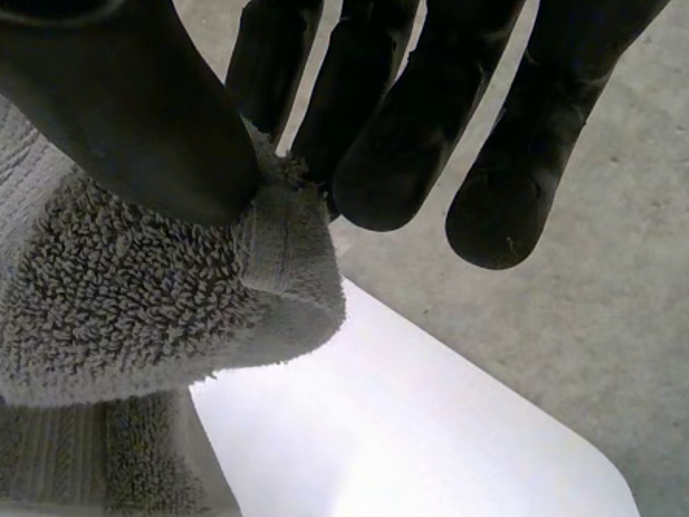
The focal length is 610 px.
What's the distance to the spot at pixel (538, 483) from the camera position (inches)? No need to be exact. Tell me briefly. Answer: It's 20 in away.
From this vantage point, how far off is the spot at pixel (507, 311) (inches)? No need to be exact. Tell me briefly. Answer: That's 26 in.
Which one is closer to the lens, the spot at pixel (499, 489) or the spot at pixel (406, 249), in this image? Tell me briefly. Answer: The spot at pixel (499, 489) is nearer.
